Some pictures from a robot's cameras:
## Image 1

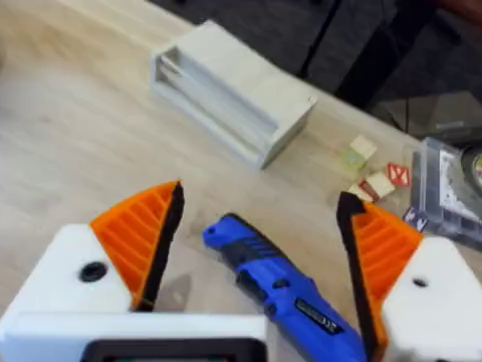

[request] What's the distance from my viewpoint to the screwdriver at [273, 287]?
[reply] 13.0 inches
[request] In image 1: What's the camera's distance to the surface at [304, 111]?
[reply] 17.4 inches
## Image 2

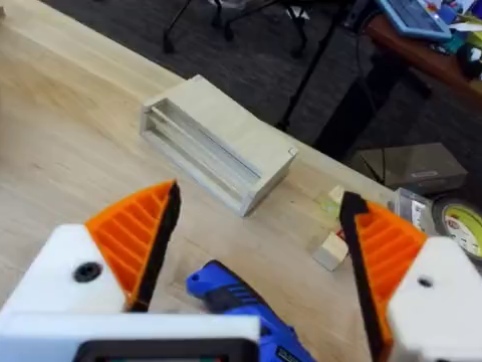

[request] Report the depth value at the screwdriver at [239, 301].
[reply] 13.2 inches
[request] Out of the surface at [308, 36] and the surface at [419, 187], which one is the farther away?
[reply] the surface at [308, 36]
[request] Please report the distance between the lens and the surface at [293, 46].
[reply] 98.0 inches
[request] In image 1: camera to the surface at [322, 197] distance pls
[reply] 17.7 inches
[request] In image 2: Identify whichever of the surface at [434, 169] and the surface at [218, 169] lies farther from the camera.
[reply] the surface at [434, 169]
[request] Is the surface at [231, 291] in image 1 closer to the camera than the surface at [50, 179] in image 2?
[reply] yes
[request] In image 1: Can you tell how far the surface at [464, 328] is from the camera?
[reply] 4.1 inches
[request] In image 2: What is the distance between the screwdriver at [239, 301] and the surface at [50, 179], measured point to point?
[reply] 10.1 inches
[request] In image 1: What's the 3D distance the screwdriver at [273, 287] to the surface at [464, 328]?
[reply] 9.2 inches
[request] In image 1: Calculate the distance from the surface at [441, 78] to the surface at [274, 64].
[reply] 43.0 inches
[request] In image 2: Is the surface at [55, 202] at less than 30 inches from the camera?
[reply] yes
